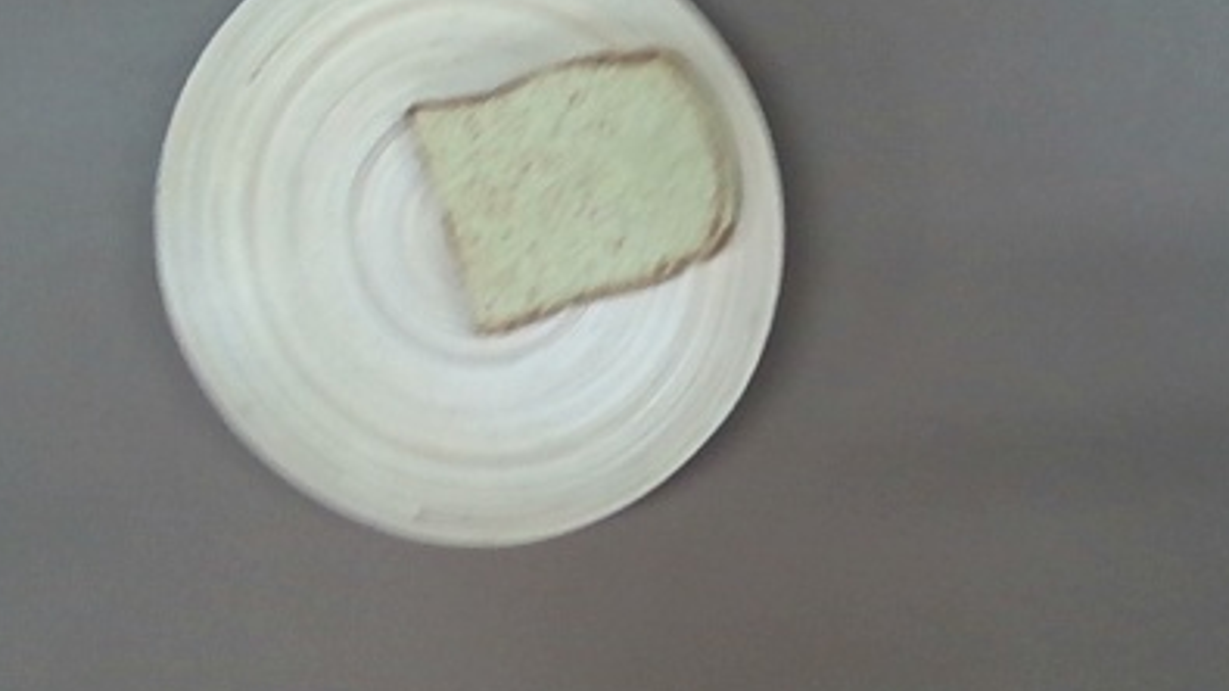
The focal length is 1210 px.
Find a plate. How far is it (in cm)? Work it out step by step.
Pixel: (331, 347)
Opposite edges: (157, 225), (782, 225)
Apparent size = 782 - 157 = 625 px
Actual size ≈ 31.1 cm
Depth = focal length × actual size / apparent size = 1210 × 31.1 / 625 = 60.2 cm
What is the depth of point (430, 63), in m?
0.590
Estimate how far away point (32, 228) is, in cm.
62.4
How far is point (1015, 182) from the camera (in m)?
0.606
